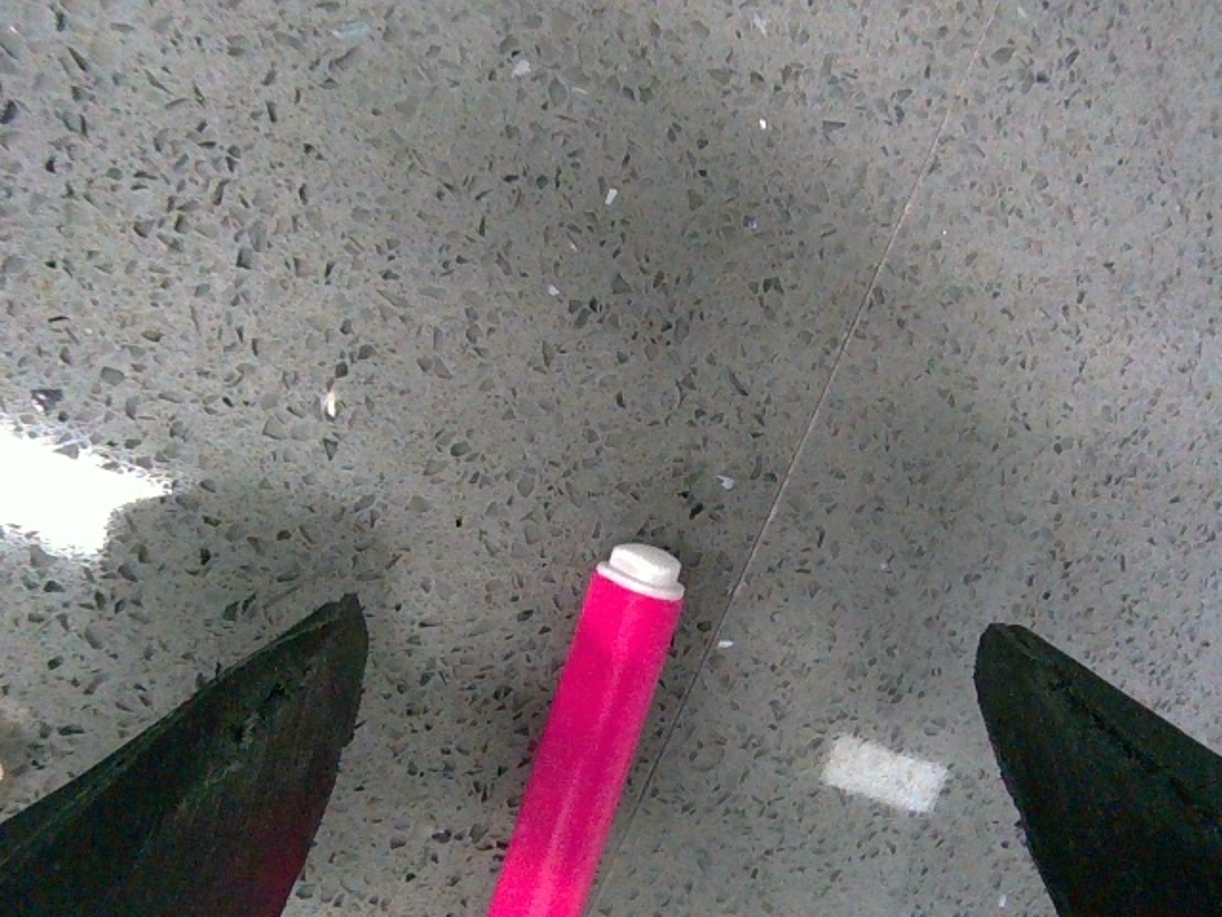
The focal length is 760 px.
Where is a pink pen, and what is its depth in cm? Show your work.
Pixel: (634, 600)
Opposite edges: (546, 723), (635, 752)
Size in pixels = √((635 - 546)² + (752 - 723)²) = 94 px
Real size ≈ 1.5 cm
Distance from the camera = focal length × real size / size in pixels = 760 × 1.5 / 94 = 12.1 cm
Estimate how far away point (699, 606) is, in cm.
13.8
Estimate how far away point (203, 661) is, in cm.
11.0
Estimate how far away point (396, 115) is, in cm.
11.2
